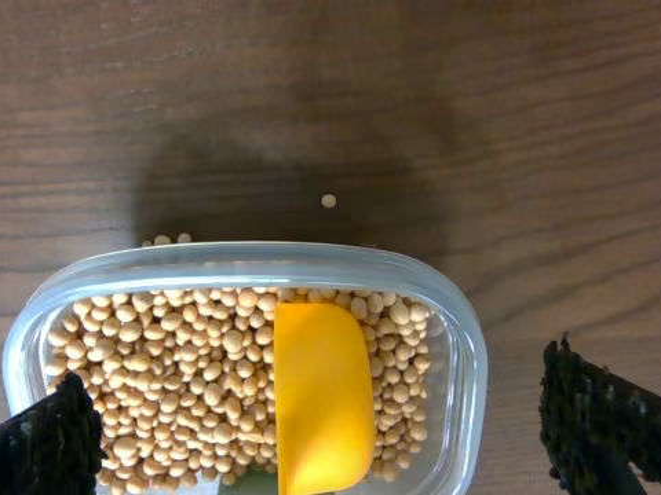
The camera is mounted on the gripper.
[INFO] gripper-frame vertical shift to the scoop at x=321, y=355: 0.023 m down.
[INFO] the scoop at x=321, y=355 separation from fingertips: 0.052 m.
